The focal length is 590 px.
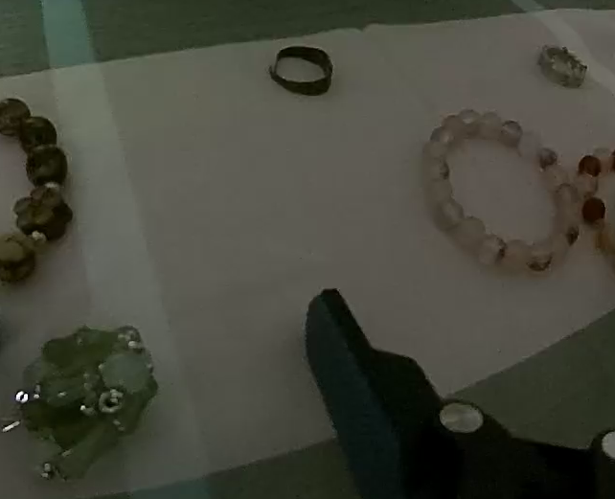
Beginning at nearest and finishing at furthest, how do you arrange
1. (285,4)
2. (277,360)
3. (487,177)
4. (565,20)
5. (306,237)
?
(277,360)
(306,237)
(487,177)
(285,4)
(565,20)

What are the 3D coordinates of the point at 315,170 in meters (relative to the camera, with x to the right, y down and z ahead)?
(0.002, -0.022, 0.163)

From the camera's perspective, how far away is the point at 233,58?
187mm

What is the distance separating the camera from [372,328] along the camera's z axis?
0.453 ft

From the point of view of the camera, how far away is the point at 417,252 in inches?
6.07

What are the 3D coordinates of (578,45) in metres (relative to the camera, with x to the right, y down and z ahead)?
(0.130, -0.085, 0.241)

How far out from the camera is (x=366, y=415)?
0.297 feet

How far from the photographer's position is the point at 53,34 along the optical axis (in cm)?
17.8

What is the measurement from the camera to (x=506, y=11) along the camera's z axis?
245 mm

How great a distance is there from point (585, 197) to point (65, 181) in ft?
0.526

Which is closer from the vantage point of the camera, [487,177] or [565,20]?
[487,177]

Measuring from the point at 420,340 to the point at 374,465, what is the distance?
5.7 cm

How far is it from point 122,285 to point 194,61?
3.41 inches

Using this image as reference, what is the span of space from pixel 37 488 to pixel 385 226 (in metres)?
0.106

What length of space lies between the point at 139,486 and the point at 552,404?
0.097m

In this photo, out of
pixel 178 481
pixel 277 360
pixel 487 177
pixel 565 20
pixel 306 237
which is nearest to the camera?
pixel 178 481

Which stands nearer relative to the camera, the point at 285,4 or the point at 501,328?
the point at 501,328

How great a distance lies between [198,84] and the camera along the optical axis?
0.576 feet

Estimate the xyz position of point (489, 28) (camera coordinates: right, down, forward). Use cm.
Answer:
(8.2, -8.9, 23.1)

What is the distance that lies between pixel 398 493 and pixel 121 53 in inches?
6.29

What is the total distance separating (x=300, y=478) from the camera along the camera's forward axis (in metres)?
0.115

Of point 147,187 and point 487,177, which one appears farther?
point 487,177

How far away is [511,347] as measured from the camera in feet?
0.468
